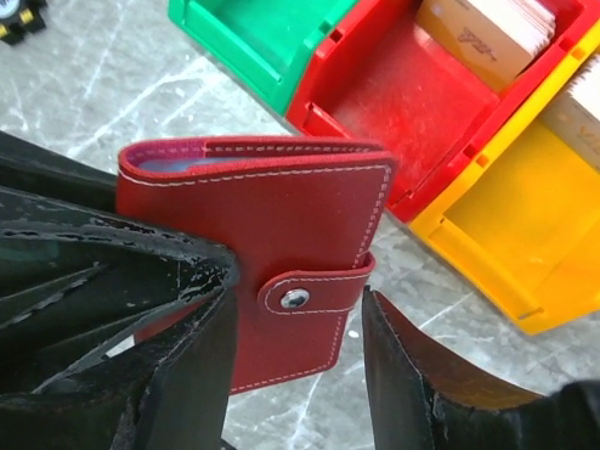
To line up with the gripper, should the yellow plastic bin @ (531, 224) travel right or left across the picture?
Left.
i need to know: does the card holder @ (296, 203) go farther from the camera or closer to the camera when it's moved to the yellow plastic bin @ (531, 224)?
Farther.
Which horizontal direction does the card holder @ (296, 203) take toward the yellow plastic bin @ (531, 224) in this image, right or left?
Right.
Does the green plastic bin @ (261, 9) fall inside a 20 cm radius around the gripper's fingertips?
No.
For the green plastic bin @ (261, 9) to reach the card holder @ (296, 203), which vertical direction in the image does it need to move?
Down.
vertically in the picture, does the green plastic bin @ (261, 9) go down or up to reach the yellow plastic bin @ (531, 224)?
Down.
